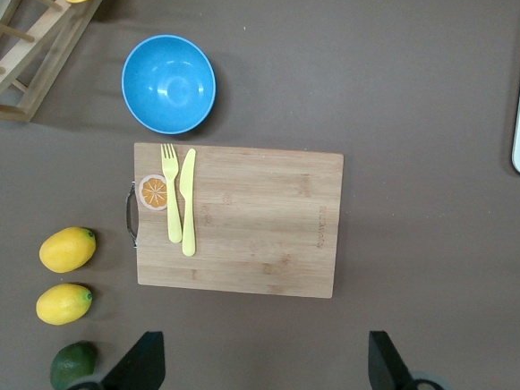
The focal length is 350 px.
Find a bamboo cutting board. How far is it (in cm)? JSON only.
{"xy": [267, 204], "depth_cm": 54.4}
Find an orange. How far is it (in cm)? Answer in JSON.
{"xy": [154, 185], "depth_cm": 54.1}
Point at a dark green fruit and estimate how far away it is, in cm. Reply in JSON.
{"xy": [74, 360], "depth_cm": 55.9}
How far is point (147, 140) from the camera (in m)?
0.54
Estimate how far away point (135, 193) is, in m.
0.55
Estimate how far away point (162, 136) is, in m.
0.54
